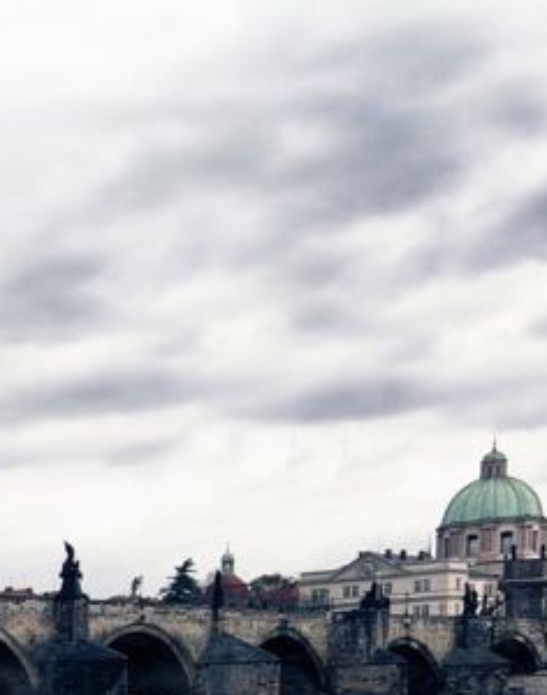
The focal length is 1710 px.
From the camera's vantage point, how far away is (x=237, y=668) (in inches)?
3065

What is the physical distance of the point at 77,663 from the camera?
67.7m

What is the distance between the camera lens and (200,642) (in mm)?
78048

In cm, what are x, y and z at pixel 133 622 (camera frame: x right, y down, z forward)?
(-615, 1204, 7426)

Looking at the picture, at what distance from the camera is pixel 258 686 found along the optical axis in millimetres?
78414

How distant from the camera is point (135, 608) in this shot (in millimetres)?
74614

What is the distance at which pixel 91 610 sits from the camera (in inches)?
2800

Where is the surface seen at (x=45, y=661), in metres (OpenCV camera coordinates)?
(-9.15, 12.57, 67.70)

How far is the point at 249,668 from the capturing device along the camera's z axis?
7816cm

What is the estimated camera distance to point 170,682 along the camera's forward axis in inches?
3075

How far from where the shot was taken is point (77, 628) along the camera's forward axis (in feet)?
228

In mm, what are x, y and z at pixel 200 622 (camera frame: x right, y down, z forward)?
(-3377, 12696, 78300)
